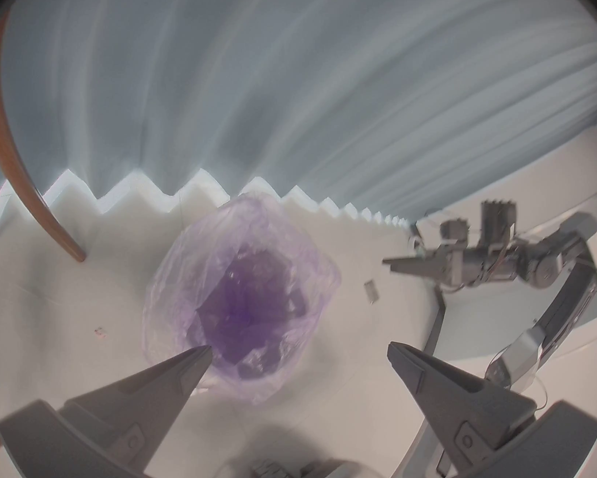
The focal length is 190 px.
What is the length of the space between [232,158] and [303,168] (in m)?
0.245

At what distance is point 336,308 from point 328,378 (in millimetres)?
277

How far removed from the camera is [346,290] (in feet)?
2.707

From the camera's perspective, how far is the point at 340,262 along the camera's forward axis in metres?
0.881

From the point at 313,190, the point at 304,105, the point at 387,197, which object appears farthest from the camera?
the point at 387,197

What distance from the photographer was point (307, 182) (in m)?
0.811

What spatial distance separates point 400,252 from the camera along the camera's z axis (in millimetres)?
1499

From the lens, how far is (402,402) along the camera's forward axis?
0.750 metres

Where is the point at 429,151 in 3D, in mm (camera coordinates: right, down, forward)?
(552, -378, 670)

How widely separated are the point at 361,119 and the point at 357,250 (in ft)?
2.326

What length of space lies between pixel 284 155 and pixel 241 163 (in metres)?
0.181

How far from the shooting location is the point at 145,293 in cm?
35.8

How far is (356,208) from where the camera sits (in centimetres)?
118.5

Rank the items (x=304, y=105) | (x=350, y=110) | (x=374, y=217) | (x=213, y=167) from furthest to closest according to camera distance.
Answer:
(x=374, y=217)
(x=213, y=167)
(x=350, y=110)
(x=304, y=105)

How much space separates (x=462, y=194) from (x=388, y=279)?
1207 millimetres

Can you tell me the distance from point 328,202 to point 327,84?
75.9 centimetres

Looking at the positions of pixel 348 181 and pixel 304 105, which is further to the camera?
pixel 348 181

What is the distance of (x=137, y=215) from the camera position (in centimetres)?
41.3

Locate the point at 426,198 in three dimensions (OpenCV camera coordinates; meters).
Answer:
(0.979, -0.324, 1.278)

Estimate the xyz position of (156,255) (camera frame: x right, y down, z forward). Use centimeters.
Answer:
(-36.4, 3.5, 41.1)

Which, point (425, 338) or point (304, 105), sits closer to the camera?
point (304, 105)

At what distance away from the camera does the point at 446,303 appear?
5.695 ft

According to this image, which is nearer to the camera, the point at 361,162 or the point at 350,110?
the point at 350,110
